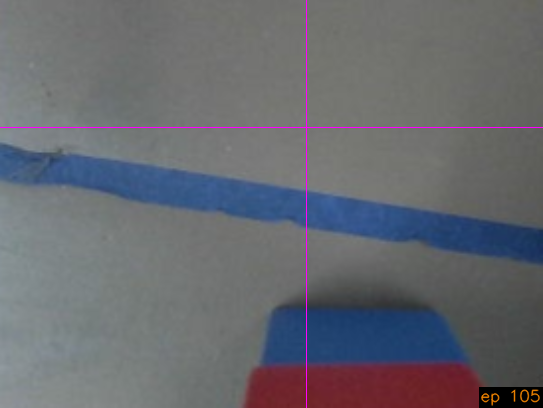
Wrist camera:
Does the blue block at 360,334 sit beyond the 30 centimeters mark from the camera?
No.
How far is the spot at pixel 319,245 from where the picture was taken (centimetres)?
23.0 centimeters.
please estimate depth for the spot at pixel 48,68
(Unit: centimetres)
22.7 centimeters.
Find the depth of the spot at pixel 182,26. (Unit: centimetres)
22.3 centimeters.
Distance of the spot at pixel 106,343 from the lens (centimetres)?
23.8 centimeters.
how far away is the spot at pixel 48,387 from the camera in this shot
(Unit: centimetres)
24.1 centimeters.
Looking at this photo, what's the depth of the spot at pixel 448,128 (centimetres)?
22.4 centimeters.
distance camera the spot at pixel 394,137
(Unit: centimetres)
22.5 centimeters.
